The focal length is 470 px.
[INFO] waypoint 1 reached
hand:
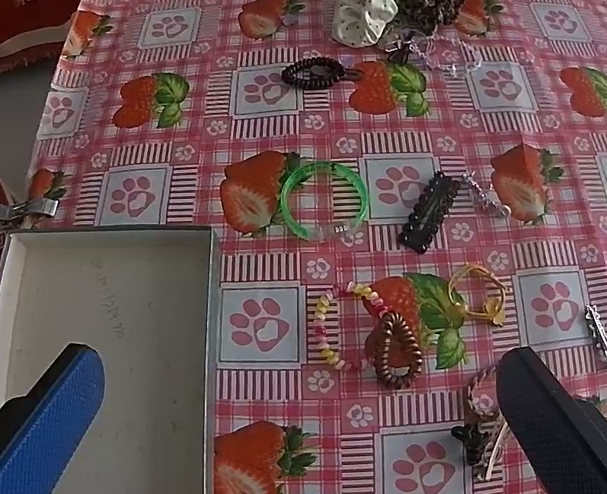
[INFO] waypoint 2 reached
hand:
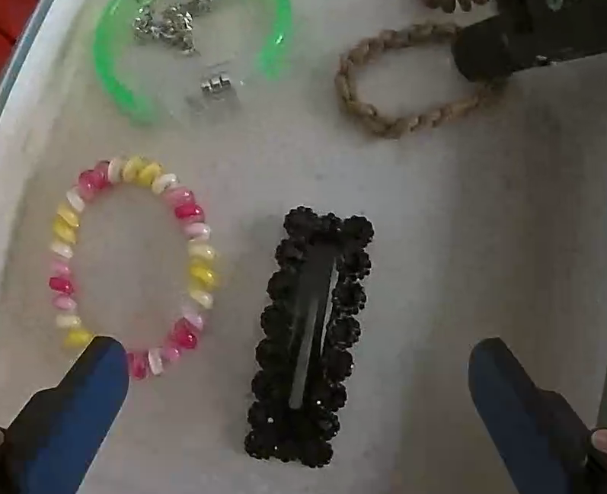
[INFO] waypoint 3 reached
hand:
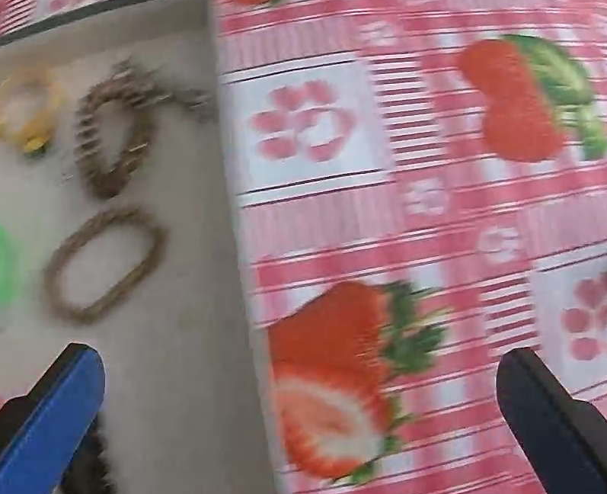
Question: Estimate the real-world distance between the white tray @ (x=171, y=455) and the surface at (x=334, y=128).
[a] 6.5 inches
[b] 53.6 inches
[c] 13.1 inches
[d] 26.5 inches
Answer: a

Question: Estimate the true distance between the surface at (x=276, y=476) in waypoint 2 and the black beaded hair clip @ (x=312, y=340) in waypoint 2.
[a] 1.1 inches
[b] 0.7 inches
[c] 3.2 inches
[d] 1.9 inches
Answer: d

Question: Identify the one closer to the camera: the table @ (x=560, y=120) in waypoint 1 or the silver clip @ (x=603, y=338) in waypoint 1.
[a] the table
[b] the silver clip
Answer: b

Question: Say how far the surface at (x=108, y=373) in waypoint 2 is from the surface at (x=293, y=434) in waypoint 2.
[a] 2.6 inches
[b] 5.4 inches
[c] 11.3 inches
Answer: a

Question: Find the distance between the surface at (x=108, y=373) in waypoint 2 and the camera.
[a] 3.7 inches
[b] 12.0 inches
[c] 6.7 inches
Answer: a

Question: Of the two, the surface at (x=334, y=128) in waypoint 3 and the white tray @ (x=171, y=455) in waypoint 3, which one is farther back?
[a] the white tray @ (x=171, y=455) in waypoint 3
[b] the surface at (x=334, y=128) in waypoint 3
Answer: b

